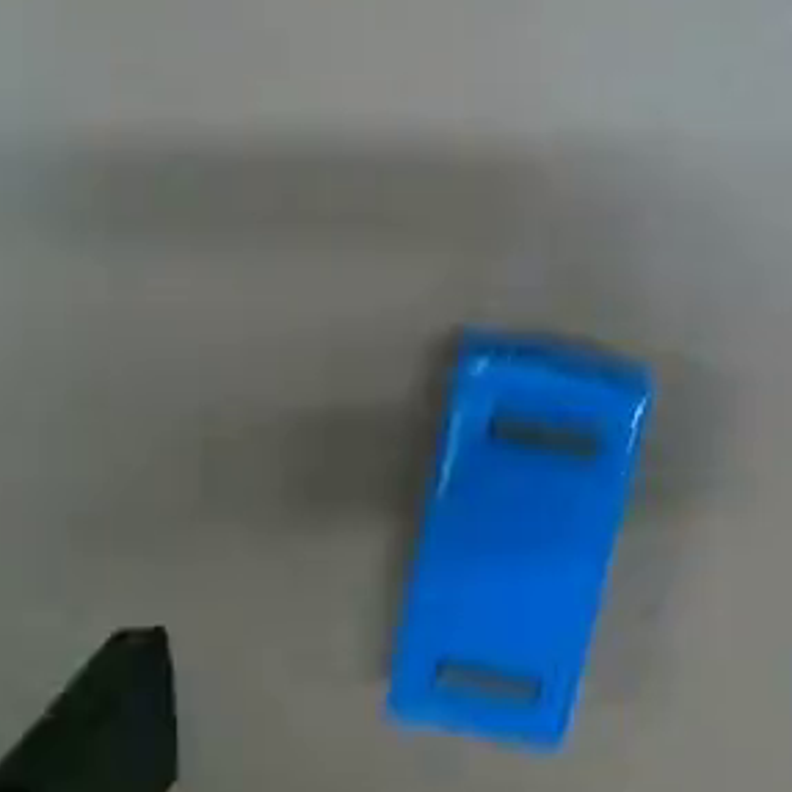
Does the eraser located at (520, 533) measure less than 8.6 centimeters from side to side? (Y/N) Y.
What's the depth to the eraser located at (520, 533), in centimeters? 28.9
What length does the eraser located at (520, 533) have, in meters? 0.114
